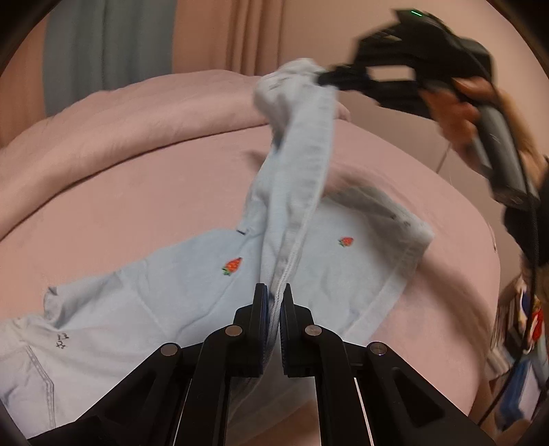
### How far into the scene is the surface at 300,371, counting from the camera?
about 63 mm

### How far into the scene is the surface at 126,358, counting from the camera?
about 89 mm

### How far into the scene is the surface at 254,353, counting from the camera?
about 65 mm

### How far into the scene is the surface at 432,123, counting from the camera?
about 629 mm

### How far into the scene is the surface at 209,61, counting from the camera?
about 852 mm

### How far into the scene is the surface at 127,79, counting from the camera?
about 634 mm

